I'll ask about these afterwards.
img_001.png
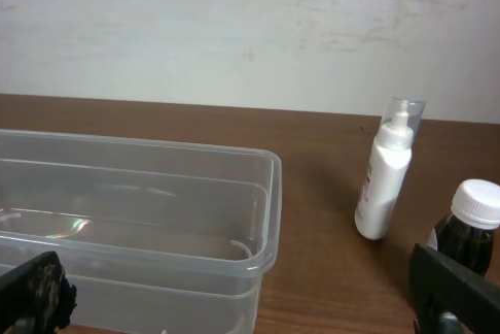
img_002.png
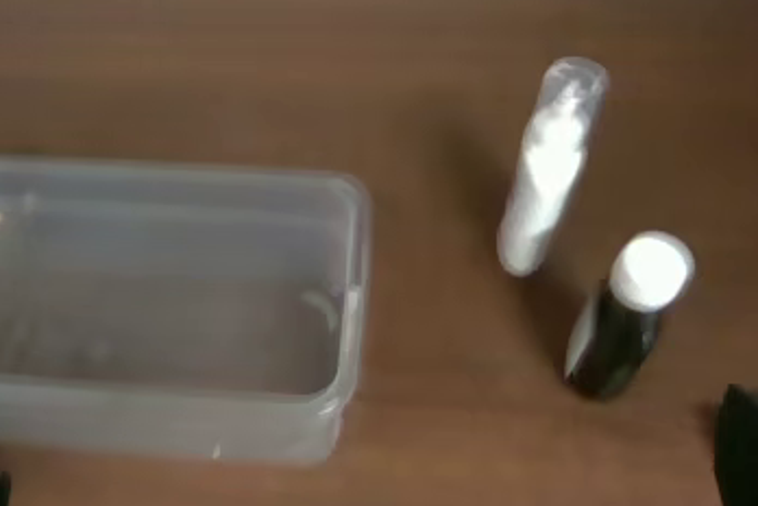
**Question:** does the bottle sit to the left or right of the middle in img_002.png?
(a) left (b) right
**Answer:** b

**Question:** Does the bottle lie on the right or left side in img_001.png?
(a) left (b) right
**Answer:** b

